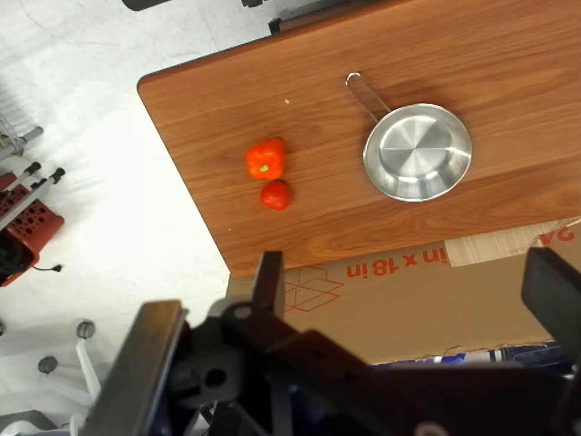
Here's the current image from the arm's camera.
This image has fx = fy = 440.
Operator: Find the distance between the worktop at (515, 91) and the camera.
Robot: approx. 52.0 cm
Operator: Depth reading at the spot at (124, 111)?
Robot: approx. 141.1 cm
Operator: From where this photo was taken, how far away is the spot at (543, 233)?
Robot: approx. 61.9 cm
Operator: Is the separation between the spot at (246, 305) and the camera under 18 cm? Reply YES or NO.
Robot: YES
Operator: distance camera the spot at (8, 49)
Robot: approx. 135.7 cm
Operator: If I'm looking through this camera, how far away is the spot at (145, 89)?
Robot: approx. 59.4 cm
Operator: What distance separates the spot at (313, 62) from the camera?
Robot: approx. 54.1 cm
